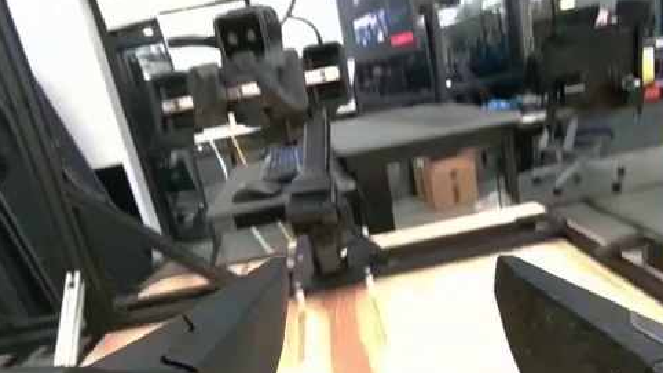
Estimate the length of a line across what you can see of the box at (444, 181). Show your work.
Actual span: about 45.1 cm
Edge pixels: (417, 187), (476, 176)
Apparent span = sqrt((476 - 417)^2 + (187 - 176)^2) = 60 px
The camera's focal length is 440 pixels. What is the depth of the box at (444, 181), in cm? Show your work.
Depth = focal length * actual span / apparent span = 440 * 45.1 / 60 = 330.7 cm
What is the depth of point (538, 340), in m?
0.08
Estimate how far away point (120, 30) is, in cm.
323.2
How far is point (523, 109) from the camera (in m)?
2.42
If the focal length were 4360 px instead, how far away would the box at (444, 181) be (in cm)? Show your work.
Depth = focal length * actual span / apparent span = 4360 * 45.1 / 60 = 3277.3 cm
